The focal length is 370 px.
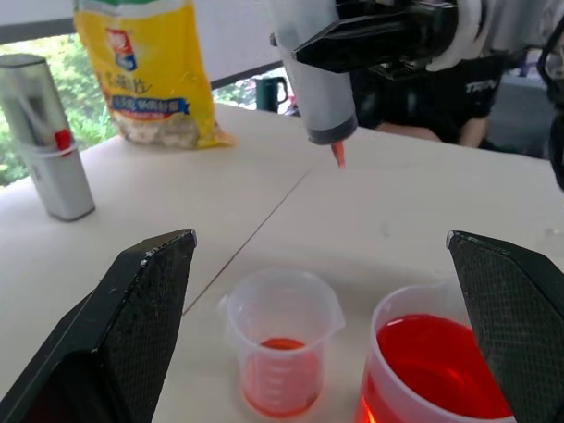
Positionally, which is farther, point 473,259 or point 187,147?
point 187,147

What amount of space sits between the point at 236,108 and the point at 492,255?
2.624ft

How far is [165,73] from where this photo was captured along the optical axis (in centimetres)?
55.6

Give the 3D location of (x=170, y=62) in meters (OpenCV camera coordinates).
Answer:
(-0.169, -0.226, 0.552)

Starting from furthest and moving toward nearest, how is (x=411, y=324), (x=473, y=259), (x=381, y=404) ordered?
(x=411, y=324)
(x=381, y=404)
(x=473, y=259)

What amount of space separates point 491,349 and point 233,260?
0.339 m

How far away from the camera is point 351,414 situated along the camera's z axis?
26.7 cm

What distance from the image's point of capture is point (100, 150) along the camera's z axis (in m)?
0.632

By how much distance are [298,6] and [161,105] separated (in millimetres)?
428

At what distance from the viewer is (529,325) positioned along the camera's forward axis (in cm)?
6.7

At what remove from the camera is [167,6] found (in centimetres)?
51.4

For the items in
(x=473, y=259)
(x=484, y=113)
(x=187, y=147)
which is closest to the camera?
(x=473, y=259)

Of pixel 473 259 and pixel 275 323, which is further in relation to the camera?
pixel 275 323

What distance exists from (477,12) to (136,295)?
0.259 meters

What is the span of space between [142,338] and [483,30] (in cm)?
27.1

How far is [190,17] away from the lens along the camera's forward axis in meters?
0.535

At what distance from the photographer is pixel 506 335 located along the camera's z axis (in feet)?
0.243

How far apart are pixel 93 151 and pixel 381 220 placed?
495mm

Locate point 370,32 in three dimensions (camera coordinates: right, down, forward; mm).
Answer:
(48, -98, 199)

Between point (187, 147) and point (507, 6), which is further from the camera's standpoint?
point (187, 147)

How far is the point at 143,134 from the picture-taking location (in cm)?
61.7

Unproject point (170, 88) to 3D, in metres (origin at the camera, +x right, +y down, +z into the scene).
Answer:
(-0.174, -0.192, 0.570)

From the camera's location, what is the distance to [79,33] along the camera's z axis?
0.587m
